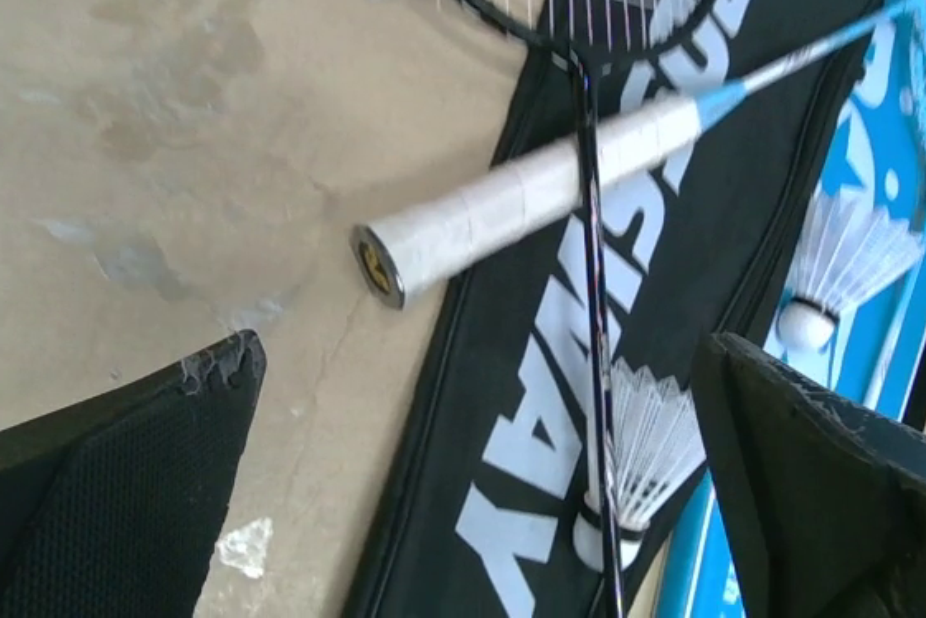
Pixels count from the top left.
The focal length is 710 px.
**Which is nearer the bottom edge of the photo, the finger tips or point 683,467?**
Point 683,467.

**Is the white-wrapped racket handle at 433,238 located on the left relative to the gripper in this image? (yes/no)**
Yes.

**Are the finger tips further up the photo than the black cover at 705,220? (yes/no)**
No.

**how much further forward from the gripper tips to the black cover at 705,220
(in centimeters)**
15.3 cm.

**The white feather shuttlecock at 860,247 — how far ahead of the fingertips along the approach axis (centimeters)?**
15.2 cm.

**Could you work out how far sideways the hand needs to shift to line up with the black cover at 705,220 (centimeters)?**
Right: 9.4 cm.

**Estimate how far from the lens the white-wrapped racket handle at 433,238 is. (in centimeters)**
22.8 cm.

